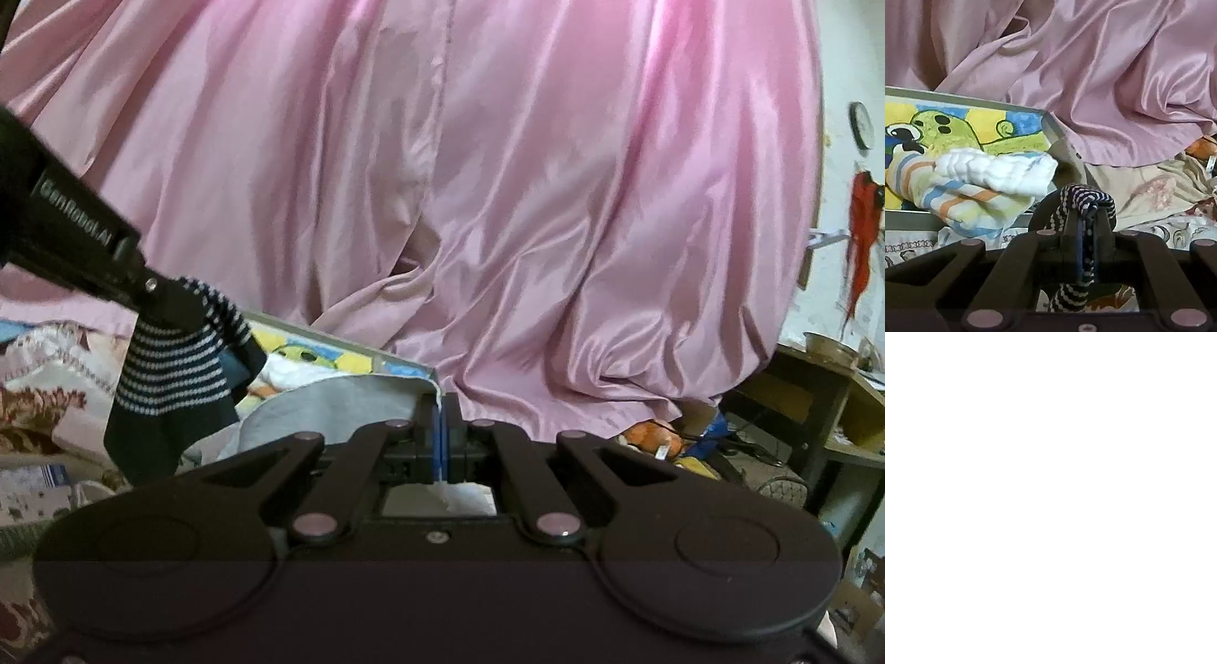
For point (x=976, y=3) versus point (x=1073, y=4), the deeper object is point (x=1073, y=4).
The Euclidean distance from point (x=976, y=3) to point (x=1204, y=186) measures 572 mm.
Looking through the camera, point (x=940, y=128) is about 522 mm away.
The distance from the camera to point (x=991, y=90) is 591 mm.
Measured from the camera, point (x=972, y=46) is 556 mm away.
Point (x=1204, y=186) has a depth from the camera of 688 mm.
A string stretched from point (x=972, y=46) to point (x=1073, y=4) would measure 223 mm.
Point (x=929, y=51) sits 557 mm from the camera.
